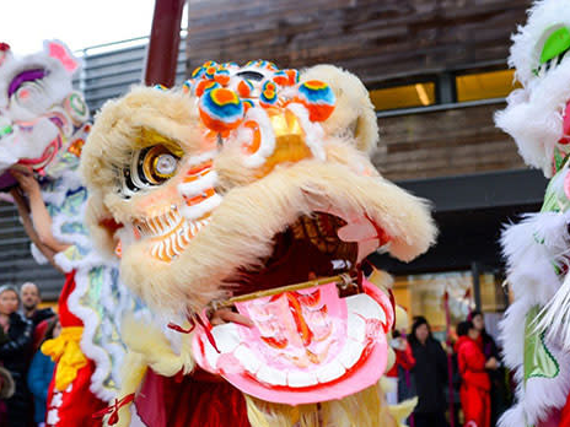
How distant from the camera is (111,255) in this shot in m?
2.29

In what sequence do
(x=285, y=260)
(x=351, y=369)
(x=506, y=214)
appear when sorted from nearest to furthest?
(x=351, y=369) → (x=285, y=260) → (x=506, y=214)

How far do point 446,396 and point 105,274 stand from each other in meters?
4.22

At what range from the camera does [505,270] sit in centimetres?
223

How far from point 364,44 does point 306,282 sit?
19.1 feet

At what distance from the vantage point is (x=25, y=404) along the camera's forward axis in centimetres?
458

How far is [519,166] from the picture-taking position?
7.08 meters

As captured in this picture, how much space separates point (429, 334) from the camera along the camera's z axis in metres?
6.21

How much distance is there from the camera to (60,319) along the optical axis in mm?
2948

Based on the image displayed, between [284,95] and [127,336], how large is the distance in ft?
2.50

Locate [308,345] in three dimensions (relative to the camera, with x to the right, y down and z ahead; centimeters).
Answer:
(6, 31, 181)

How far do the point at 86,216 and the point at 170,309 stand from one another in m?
0.57

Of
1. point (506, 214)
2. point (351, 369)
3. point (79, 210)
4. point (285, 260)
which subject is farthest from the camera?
point (506, 214)

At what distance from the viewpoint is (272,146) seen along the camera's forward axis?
1.89 metres

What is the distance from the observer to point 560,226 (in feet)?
6.36

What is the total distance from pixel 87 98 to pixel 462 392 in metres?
5.41

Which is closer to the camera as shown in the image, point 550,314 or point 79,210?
point 550,314

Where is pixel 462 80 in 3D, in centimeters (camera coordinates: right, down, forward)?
(170, -128, 749)

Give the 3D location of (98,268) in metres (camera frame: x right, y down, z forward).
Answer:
(-0.72, 0.21, 2.97)

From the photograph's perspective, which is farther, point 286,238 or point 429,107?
point 429,107

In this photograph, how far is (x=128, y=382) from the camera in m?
2.03

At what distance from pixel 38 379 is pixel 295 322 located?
2.85 m

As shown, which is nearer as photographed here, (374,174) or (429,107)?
(374,174)
